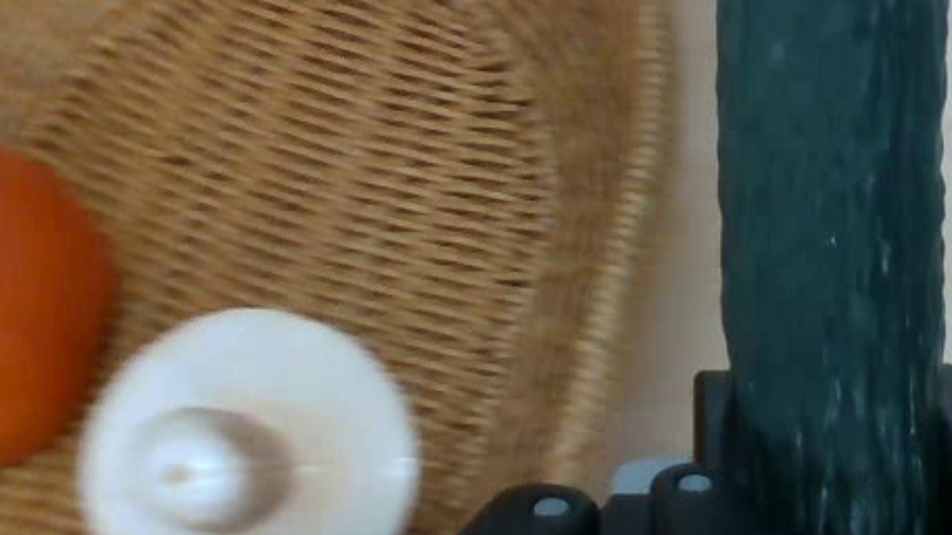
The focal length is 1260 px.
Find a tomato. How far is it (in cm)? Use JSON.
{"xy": [15, 312], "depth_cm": 31.7}
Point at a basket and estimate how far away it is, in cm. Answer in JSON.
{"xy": [374, 88], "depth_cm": 36.5}
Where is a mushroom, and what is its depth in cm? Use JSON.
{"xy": [247, 464], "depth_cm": 28.7}
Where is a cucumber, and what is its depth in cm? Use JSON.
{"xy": [831, 195], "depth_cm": 15.7}
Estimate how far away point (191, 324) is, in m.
0.322
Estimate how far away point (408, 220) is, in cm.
35.3
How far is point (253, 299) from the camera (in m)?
0.355
